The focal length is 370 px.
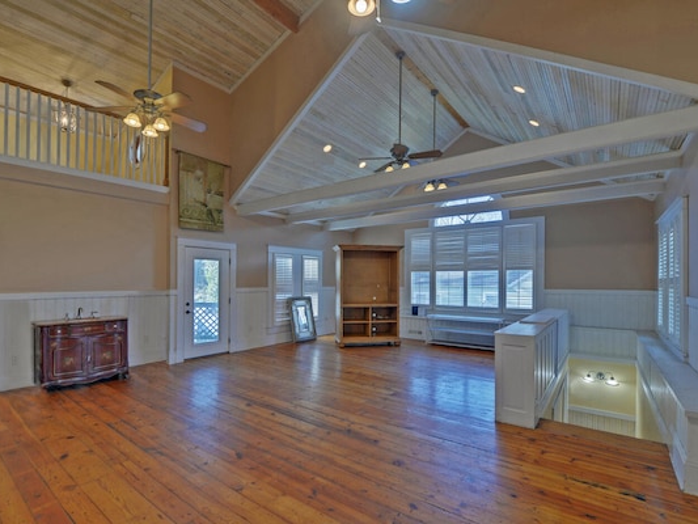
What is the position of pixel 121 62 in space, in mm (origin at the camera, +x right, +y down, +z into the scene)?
(-3724, -3256, 5842)

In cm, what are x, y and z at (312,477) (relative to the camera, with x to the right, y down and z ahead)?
(-27, 158, 268)

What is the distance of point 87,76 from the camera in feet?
20.0

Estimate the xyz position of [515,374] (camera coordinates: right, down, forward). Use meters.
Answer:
(1.68, 1.13, 3.80)

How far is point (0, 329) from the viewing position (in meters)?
4.52

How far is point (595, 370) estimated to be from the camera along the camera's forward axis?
6926 mm

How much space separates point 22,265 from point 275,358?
12.9 ft

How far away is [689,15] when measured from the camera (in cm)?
292

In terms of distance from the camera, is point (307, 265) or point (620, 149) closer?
point (620, 149)

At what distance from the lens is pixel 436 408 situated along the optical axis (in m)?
4.18

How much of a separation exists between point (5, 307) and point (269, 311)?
4.32 metres

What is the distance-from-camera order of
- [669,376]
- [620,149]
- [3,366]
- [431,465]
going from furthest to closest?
[620,149], [3,366], [669,376], [431,465]

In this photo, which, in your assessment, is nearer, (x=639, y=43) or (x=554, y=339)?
(x=639, y=43)

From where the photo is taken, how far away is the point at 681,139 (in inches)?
172

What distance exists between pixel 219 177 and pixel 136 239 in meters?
1.86

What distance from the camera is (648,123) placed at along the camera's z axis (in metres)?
3.39

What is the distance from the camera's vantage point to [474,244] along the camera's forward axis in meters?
8.44

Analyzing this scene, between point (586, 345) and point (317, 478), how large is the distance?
21.1ft

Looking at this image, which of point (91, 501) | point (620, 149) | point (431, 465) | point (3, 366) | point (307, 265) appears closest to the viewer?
point (91, 501)

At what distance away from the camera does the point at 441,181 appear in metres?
5.67

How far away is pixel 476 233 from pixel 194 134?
20.3 feet

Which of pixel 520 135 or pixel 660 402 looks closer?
pixel 660 402

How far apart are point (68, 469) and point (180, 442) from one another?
2.62ft
